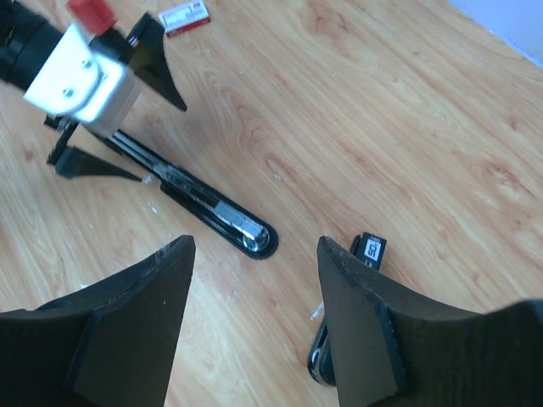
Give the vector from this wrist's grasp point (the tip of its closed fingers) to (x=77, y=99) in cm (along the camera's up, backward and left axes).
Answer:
(7.7, -3.5, 10.1)

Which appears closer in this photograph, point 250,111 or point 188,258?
point 188,258

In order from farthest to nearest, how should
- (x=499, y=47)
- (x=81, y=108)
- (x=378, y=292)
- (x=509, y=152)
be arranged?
1. (x=499, y=47)
2. (x=509, y=152)
3. (x=81, y=108)
4. (x=378, y=292)

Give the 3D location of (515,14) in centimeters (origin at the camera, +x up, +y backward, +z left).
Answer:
(23.2, -40.7, -30.6)

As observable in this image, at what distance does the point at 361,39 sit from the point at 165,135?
0.980 ft

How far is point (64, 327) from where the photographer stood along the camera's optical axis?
0.183 feet

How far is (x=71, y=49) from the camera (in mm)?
189

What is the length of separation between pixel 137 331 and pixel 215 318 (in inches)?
10.90

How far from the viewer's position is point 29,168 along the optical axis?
1.403 ft

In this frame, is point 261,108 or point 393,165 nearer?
point 393,165

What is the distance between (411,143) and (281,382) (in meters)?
0.30

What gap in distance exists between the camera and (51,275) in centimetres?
37.7

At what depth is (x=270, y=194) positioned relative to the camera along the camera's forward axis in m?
0.39

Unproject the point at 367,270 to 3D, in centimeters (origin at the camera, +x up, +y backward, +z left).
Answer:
(-2.2, -10.3, -3.1)

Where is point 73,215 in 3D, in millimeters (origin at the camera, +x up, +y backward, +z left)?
(-18, -400, 239)

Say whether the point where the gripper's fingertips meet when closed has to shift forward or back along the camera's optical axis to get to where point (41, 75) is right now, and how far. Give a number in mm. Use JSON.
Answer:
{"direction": "forward", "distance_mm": 38}

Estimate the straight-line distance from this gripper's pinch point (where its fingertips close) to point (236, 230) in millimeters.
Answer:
206

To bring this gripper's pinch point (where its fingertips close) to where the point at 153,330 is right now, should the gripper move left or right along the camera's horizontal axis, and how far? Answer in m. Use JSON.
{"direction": "left", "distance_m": 0.028}

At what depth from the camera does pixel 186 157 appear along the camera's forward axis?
0.41 m

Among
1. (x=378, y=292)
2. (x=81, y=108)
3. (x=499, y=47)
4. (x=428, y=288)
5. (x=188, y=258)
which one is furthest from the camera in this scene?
(x=499, y=47)

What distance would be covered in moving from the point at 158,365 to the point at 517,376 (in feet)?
0.32

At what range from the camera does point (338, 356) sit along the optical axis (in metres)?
0.11

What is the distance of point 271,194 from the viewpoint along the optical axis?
389mm

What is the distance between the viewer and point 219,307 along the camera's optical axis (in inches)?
13.82

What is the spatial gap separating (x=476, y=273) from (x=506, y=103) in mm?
219

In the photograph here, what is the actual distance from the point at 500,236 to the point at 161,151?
0.41 meters

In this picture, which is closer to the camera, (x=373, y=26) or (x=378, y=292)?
(x=378, y=292)
